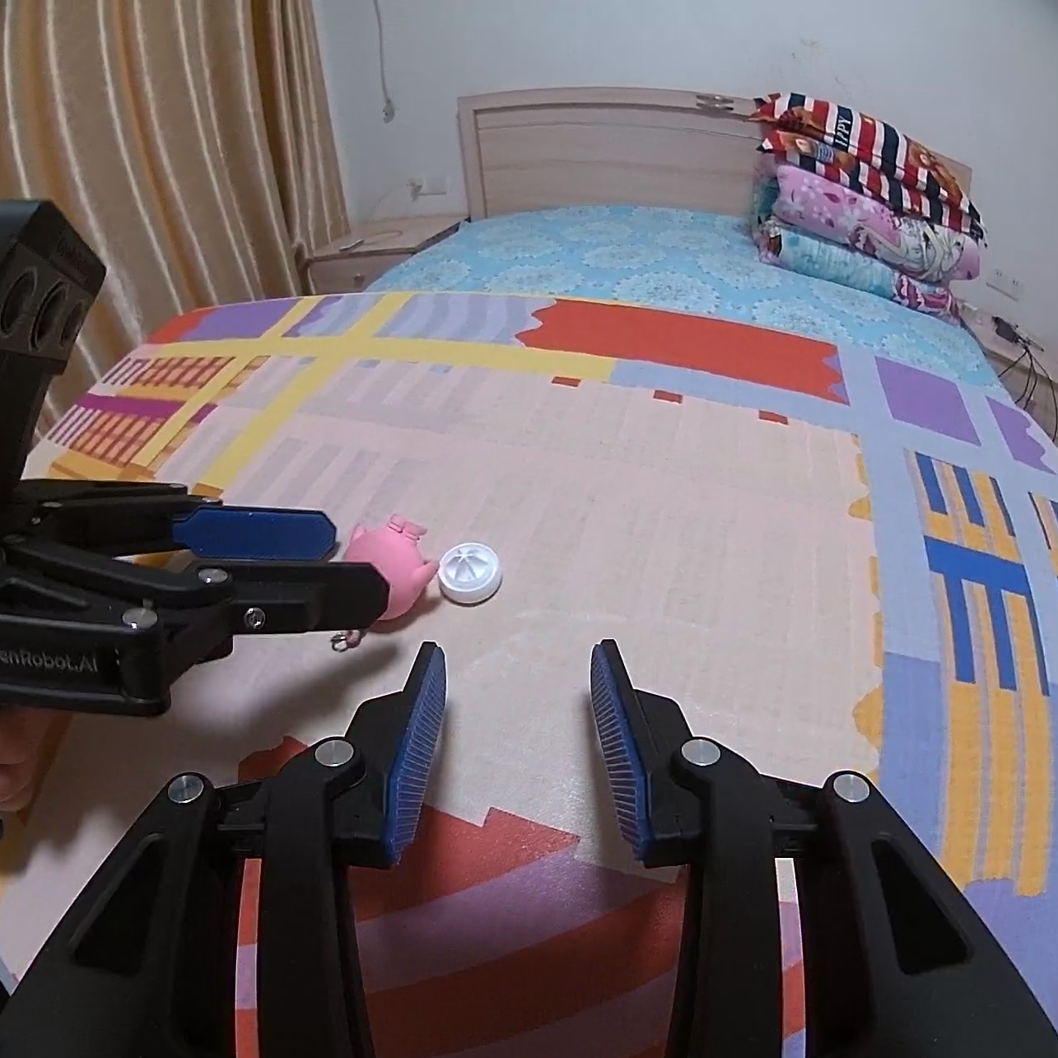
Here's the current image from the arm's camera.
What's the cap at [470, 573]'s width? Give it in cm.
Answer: 2.0 cm
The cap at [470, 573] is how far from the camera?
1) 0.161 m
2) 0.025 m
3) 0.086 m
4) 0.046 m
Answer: 1
